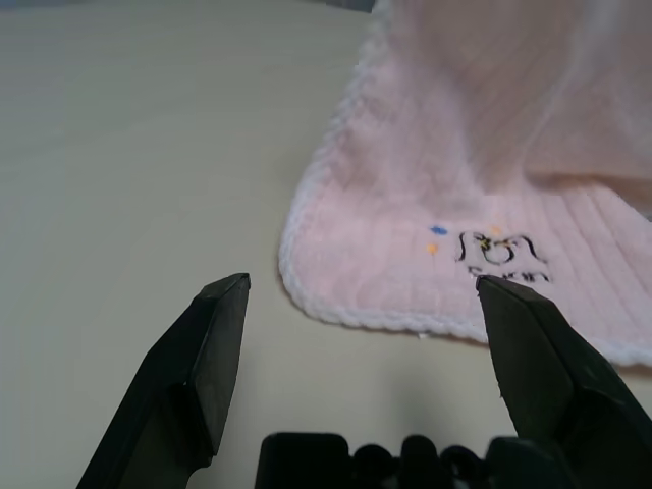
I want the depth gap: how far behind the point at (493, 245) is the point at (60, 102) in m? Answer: 0.152m
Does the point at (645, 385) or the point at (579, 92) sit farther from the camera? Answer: the point at (579, 92)
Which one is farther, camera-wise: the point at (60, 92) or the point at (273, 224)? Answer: the point at (60, 92)
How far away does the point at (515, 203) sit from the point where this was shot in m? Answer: 0.283m
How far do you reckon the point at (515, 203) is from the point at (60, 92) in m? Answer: 0.462m
